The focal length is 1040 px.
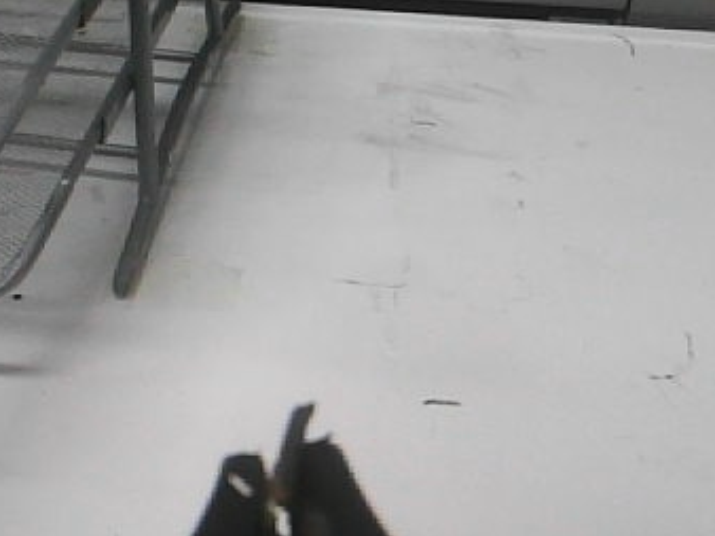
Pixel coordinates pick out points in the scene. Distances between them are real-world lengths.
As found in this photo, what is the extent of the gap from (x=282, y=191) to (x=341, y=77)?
0.397ft

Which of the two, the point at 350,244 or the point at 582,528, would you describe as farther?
the point at 350,244

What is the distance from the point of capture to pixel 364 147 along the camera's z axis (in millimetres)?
585

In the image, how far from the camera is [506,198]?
1.825 feet

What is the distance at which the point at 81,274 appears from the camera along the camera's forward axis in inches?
19.33

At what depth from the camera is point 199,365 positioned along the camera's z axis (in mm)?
453

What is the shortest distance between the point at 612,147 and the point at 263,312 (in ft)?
0.772

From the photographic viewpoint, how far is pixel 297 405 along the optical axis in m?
0.439

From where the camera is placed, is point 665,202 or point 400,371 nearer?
point 400,371

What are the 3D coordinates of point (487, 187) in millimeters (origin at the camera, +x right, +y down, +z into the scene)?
(69, -43, 562)

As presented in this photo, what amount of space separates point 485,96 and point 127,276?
0.257 meters

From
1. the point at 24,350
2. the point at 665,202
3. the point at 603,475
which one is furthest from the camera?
the point at 665,202

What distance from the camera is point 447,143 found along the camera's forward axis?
0.592 metres

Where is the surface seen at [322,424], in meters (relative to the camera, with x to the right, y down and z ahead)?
(-0.015, 0.065, 0.432)

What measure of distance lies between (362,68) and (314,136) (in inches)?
3.13

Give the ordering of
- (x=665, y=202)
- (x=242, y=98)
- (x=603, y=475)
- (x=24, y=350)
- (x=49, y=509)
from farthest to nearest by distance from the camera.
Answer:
1. (x=242, y=98)
2. (x=665, y=202)
3. (x=24, y=350)
4. (x=603, y=475)
5. (x=49, y=509)

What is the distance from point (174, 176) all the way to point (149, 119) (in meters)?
0.066

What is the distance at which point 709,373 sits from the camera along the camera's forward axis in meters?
0.467

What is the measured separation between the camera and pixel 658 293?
0.506 metres

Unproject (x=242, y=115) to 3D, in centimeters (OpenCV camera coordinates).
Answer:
(-6.7, -8.9, 60.2)

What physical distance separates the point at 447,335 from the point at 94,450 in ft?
0.539

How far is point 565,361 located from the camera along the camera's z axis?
1.538 ft

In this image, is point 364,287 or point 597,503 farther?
point 364,287
